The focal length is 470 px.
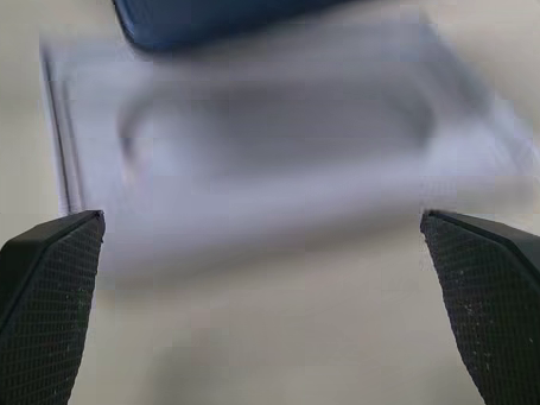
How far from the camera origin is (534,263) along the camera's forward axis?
0.242ft

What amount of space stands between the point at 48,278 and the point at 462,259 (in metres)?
0.073

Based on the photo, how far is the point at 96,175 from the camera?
0.542ft

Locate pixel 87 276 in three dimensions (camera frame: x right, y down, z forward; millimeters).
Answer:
(-36, 14, 88)

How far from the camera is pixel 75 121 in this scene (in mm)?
178

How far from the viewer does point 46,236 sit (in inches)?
2.88

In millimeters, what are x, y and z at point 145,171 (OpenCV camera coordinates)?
(-47, -12, 171)

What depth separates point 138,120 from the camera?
18.5cm

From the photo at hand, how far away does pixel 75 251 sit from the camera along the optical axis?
0.267 feet

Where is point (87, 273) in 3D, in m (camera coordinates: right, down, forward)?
(-0.036, 0.014, 0.088)

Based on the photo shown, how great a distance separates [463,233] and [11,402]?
79mm

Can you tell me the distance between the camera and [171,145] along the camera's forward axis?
181 mm

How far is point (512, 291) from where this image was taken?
0.076 metres

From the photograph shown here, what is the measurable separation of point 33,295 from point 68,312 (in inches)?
0.57

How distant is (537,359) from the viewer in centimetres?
7.1
